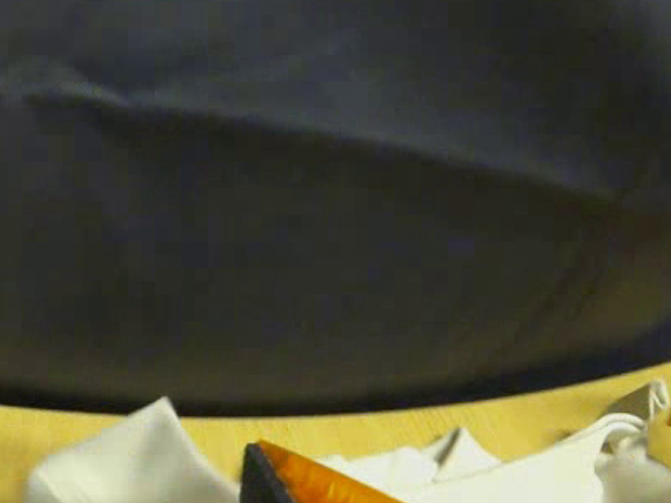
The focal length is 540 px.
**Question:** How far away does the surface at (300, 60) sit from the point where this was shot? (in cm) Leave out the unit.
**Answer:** 18.9

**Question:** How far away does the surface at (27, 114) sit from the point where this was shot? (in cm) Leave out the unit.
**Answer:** 16.1

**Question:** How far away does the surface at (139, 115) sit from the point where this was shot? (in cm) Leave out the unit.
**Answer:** 17.8

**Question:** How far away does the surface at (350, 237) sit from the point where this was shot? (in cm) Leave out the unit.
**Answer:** 24.5

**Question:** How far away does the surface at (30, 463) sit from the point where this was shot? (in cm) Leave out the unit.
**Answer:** 19.2

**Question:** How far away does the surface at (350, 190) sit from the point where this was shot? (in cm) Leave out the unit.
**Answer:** 23.0

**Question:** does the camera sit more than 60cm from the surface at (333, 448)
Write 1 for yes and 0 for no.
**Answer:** 0

